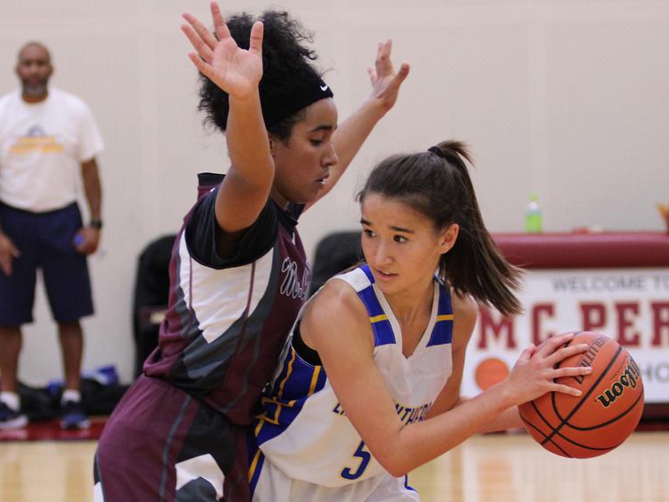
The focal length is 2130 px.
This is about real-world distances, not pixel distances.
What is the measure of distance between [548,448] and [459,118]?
30.8 ft

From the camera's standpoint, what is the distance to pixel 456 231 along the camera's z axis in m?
4.93

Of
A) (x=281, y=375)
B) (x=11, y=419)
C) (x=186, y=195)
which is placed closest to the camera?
(x=281, y=375)

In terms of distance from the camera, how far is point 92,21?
14346 millimetres

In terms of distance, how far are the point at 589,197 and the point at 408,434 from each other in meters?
9.70

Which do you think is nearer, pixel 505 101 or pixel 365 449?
pixel 365 449

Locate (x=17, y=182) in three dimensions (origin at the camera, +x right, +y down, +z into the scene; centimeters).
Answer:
(-185, -40, 1243)

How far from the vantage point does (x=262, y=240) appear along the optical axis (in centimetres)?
459

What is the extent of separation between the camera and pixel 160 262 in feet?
44.8

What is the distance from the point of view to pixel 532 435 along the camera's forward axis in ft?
16.3

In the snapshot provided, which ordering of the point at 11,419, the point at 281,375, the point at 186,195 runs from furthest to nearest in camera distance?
the point at 186,195
the point at 11,419
the point at 281,375

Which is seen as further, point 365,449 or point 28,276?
point 28,276

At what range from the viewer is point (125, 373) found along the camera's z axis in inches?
565

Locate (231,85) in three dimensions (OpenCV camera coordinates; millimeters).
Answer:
(-201, -322, 4132)

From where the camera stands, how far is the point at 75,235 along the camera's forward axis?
1241 cm

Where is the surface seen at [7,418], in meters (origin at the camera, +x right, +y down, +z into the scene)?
(-1.86, 0.95, 12.11)

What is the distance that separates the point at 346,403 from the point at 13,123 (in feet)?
26.5

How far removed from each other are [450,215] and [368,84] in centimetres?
930

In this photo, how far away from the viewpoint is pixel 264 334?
4.78 meters

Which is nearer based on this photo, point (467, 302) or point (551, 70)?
point (467, 302)

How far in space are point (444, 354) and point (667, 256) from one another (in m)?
6.29

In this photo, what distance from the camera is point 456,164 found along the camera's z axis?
16.5ft

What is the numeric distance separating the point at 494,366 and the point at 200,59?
23.4 feet
